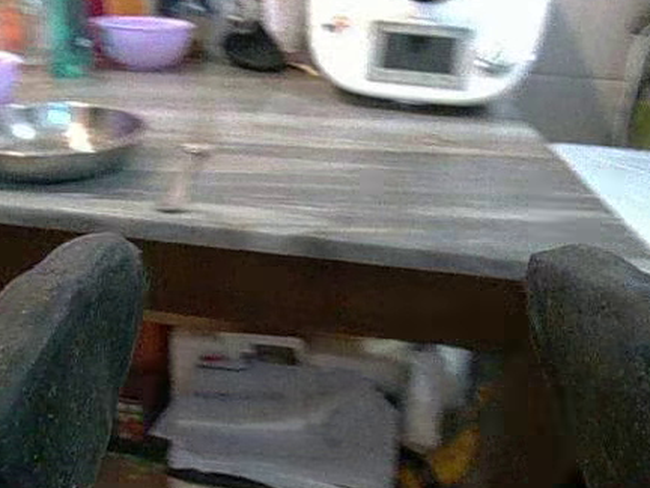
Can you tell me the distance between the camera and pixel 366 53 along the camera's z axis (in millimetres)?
743

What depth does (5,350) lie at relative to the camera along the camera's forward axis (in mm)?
63

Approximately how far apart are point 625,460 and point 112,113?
51.8 cm

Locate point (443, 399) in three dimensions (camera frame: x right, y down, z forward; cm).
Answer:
(17.5, 23.4, 91.9)

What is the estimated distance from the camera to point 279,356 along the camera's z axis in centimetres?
96.6

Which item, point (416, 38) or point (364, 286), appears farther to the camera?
point (416, 38)

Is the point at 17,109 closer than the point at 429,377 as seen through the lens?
Yes

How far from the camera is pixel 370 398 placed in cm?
91.3

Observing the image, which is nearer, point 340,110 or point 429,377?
point 340,110

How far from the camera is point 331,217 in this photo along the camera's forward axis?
1.389 feet

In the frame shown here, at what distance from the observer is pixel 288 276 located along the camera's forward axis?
16.40 inches

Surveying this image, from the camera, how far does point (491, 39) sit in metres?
0.738

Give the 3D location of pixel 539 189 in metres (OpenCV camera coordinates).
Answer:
(0.176, -0.045, 0.515)

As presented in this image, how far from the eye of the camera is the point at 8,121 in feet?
1.641

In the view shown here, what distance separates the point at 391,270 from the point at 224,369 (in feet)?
2.039

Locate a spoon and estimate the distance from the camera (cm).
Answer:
(182,178), 46.8 cm

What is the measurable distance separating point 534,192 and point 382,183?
0.125 m

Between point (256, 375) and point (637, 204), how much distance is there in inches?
24.17
